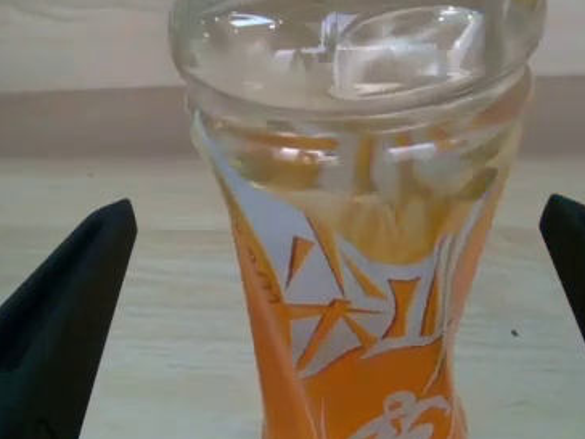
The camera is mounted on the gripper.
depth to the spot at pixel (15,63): 53.0 centimetres
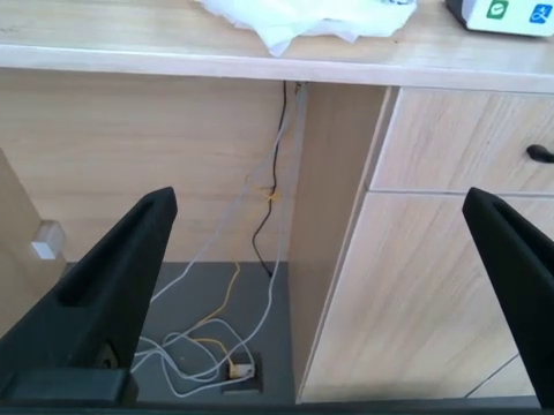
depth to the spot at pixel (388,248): 52.1 centimetres
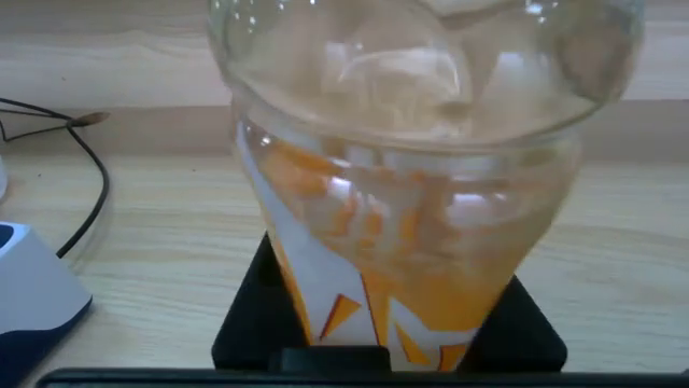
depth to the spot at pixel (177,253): 25.9 centimetres
